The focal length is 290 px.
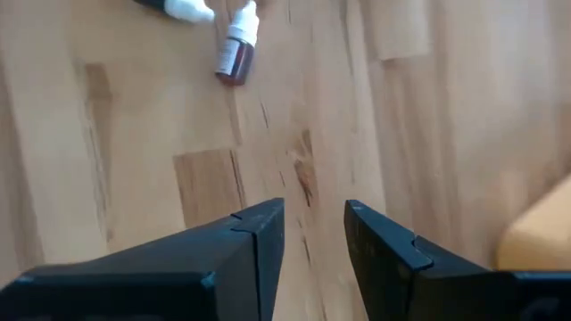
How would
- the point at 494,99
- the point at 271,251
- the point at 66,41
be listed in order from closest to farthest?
the point at 271,251 → the point at 66,41 → the point at 494,99

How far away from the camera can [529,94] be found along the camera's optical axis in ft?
0.666

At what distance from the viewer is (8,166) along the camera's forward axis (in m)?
0.180

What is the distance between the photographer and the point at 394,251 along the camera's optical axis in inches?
2.62

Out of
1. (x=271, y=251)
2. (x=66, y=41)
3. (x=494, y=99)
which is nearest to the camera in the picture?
(x=271, y=251)

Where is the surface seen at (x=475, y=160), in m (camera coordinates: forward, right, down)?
(0.201, 0.129, 0.001)

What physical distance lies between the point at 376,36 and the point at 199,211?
0.166 m

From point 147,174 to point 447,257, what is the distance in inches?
6.96

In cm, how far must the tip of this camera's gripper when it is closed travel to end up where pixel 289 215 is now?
8.6

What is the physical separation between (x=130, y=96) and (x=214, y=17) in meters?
0.074

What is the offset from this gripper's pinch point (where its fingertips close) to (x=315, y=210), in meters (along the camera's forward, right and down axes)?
(0.085, 0.005, 0.016)

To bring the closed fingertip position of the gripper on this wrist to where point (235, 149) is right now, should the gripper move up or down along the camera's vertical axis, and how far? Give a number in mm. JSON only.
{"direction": "up", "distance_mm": 25}

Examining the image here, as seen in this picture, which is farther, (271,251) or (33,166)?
(33,166)

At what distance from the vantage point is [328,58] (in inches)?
7.56

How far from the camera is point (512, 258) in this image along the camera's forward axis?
18.7 centimetres

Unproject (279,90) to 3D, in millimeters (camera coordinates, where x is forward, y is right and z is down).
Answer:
(190, -8, -45)

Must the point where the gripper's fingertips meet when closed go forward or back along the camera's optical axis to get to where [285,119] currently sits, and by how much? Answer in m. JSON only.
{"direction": "forward", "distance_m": 0.082}

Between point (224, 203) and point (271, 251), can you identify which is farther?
point (224, 203)

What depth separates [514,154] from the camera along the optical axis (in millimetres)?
203

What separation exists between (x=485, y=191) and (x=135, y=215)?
0.781ft

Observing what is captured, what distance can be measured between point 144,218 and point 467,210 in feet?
0.719

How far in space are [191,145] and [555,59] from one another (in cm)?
26.0

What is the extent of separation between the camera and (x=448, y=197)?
20.0 cm

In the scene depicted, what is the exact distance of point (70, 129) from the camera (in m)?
0.182

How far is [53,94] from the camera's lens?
7.11 inches

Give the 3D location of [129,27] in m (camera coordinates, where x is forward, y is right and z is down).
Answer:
(0.182, -0.103, -0.084)
